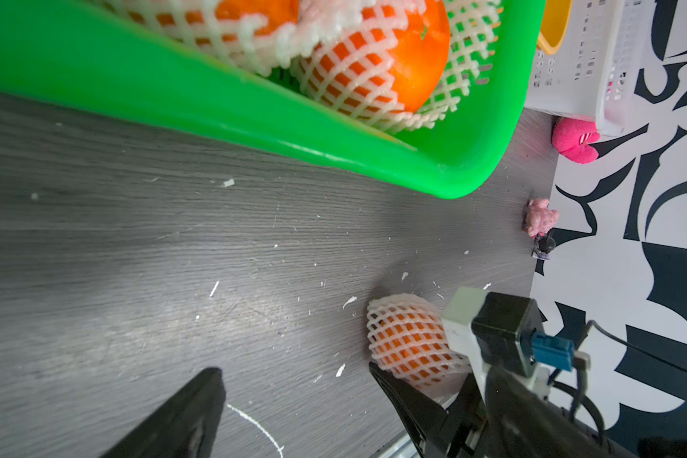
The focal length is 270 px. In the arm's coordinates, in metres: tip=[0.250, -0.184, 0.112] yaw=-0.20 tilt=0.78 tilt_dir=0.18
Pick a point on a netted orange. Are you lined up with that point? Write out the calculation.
Netted orange: at (408, 337)
Spot straight below the gripper: (239, 294)
Error right in the image ≈ 0.118 m
Error up in the image ≈ -0.058 m
Image right, in the arm's axes = (cos(yaw), sin(yaw)) = (cos(-0.20), sin(-0.20)) = (0.980, -0.199)
Image up, in the arm's axes = (-sin(yaw), cos(yaw)) = (0.199, 0.980)
Move = error right × image right + error up × image up = 0.118 × (0.980, -0.199) + (-0.058) × (0.199, 0.980) = (0.104, -0.080) m
Goal = tip + move = (0.250, -0.184) + (0.104, -0.080) = (0.354, -0.264) m
Distance to move = √(0.104² + (-0.080)²) = 0.131 m
Lined up (within 0.02 m)? 0.131 ≥ 0.02, so no
